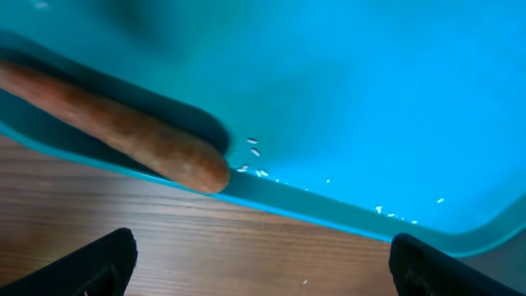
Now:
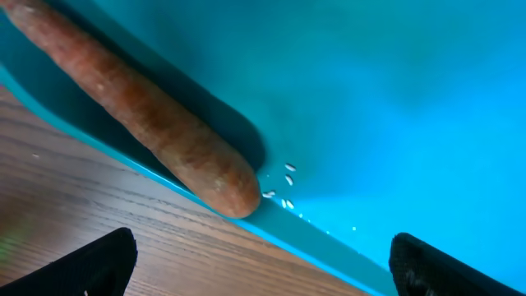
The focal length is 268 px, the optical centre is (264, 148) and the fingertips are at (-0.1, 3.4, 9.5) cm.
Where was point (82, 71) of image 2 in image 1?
[54, 106]
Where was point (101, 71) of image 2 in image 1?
[69, 102]
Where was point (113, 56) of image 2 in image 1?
[75, 88]
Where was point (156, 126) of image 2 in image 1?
[124, 133]
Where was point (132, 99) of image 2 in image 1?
[99, 118]
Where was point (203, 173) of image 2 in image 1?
[172, 162]
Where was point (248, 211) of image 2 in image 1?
[221, 185]
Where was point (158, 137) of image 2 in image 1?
[128, 142]
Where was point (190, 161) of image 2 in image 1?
[159, 155]
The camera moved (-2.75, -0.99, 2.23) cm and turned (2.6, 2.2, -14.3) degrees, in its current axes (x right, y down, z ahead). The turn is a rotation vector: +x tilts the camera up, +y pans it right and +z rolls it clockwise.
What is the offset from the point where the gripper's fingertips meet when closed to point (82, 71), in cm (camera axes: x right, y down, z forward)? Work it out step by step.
Match in image 1: (54, 106)
Lens distortion: small
Without the rotation = (54, 106) rotated by (-2.6, -2.2, 14.3) degrees = (55, 64)
Disparity in x = 55 - 82 = -27 px
Pixels from centre = 55 - 264 = -209 px
Depth = (focal length · move right - pixels from centre · move ahead) / disparity = (268 · (-2.75) - (-209) · 2.23) / (-27) = (-737 - (-466.07)) / (-27) = -270.93 / (-27) = 10.0 cm
Right of the camera = (x - centre x) · depth / focal length = (82 - 264) · 10.0 / 268 = -6.8 cm
Down from the camera = (y - centre y) · depth / focal length = (71 - 148) · 10.0 / 268 = -2.9 cm
Offset = (right, down, depth) - fingertips = (-6.8, -2.9, 10.0) - (-0.1, 3.4, 9.5) = (-6.7, -6.3, 0.5) cm
Between the fingers? no
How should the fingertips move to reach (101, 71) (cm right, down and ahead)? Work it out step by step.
Match in image 1: (69, 102)
Lens distortion: small
Without the rotation = (69, 102) rotated by (-2.6, -2.2, 14.3) degrees = (72, 65)
Disparity in x = 72 - 101 = -29 px
Pixels from centre = 72 - 264 = -192 px
Depth = (focal length · move right - pixels from centre · move ahead) / disparity = (268 · (-2.75) - (-192) · 2.23) / (-29) = (-737 - (-428.16)) / (-29) = -308.84 / (-29) = 10.6 cm
Right of the camera = (x - centre x) · depth / focal length = (101 - 264) · 10.6 / 268 = -6.4 cm
Down from the camera = (y - centre y) · depth / focal length = (71 - 148) · 10.6 / 268 = -3.0 cm
Offset = (right, down, depth) - fingertips = (-6.4, -3.0, 10.6) - (-0.1, 3.4, 9.5) = (-6.3, -6.4, 1.1) cm
Between the fingers? no
